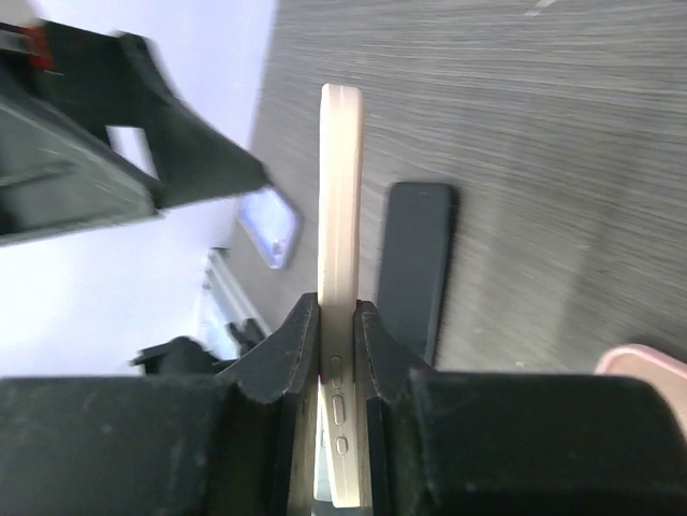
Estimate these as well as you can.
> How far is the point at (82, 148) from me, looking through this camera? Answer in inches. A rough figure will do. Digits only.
6
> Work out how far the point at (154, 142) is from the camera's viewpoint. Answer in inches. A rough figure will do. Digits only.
9
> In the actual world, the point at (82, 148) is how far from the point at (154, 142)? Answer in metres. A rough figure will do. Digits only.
0.09
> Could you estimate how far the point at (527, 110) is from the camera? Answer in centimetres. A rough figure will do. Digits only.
25
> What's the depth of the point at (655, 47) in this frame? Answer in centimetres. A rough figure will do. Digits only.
20
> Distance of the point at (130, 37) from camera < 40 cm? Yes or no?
yes
